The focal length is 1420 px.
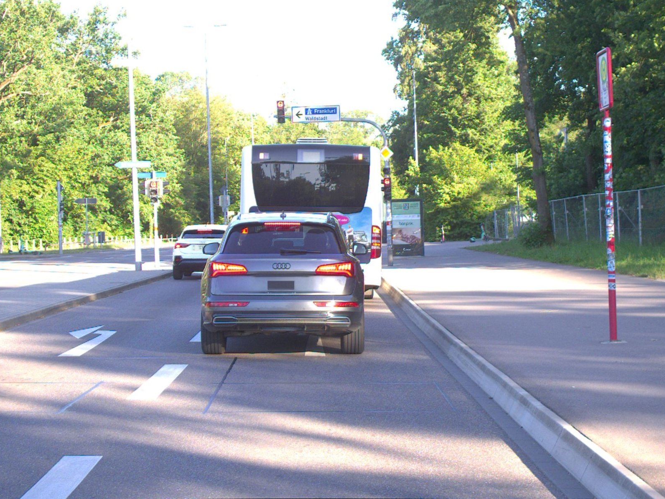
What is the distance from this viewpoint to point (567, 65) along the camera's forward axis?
2552 inches

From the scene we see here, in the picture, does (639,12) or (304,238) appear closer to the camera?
(304,238)

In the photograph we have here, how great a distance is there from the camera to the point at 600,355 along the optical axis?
46.2ft

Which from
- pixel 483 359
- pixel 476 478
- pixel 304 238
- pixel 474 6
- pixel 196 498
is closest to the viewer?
pixel 196 498

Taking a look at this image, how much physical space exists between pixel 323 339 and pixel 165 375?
2477 millimetres

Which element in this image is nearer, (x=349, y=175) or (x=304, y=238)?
(x=304, y=238)

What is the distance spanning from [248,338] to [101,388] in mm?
3357

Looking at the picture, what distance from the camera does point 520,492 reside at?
27.0 feet

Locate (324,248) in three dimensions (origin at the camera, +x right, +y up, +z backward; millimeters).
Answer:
(-91, 7, -15945)

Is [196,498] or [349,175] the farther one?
[349,175]

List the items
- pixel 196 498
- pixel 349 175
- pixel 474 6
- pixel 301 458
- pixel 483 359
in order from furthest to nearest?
pixel 474 6 → pixel 349 175 → pixel 483 359 → pixel 301 458 → pixel 196 498

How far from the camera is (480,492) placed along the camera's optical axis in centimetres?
824

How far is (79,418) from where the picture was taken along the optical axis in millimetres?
11202

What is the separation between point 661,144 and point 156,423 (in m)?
39.9

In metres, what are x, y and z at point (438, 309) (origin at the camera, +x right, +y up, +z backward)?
(1.66, -0.93, -22.32)

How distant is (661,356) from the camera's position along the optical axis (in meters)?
13.7

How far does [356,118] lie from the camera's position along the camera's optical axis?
50.5 metres

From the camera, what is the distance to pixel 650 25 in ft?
168

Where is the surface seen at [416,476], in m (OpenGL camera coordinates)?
(0.52, -1.39, -8.79)

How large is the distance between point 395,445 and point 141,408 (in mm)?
2781

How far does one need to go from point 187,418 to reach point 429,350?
21.2 feet

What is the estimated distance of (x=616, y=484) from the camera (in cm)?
783

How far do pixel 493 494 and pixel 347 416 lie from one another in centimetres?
331
